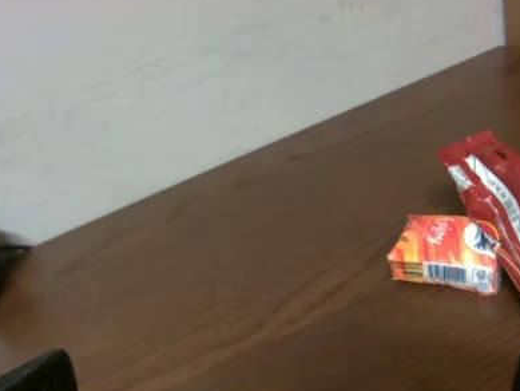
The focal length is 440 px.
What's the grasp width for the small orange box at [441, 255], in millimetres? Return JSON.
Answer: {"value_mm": 65}
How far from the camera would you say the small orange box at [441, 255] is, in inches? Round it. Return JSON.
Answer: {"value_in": 12}
